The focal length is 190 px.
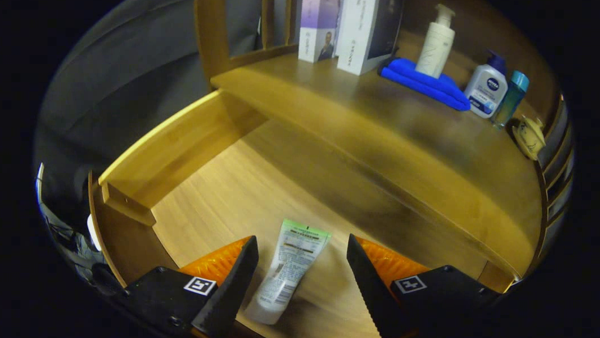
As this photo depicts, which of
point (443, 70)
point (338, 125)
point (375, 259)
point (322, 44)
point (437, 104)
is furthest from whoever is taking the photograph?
point (443, 70)

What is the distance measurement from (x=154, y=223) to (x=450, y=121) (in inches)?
15.18

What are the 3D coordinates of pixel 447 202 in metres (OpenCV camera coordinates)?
(0.095, 0.025, 0.090)

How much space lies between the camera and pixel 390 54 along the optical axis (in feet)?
0.694

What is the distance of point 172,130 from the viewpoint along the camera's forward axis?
0.163 m

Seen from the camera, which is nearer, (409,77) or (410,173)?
(410,173)

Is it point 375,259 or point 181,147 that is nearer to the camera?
point 375,259

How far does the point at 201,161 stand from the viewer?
8.97 inches

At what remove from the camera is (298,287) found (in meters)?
0.157

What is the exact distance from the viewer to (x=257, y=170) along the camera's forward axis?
0.767ft

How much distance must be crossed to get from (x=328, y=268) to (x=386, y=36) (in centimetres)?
34.0

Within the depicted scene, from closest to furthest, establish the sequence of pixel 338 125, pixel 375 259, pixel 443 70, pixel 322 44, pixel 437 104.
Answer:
pixel 375 259 < pixel 338 125 < pixel 437 104 < pixel 322 44 < pixel 443 70

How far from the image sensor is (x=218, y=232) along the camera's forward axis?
0.607 ft

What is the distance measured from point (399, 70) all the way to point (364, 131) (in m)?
0.145

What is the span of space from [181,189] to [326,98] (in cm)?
21.7

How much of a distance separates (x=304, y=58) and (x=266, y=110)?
14.0 centimetres

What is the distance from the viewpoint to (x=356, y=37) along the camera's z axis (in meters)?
0.151

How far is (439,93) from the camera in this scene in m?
0.163

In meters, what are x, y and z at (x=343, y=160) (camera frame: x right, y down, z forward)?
(0.028, -0.006, 0.117)

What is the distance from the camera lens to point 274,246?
18.2 cm

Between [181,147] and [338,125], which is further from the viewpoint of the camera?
[181,147]

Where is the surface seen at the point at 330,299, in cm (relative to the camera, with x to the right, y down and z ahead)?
(3.1, 15.9, 14.8)

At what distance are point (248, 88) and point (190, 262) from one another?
0.749ft
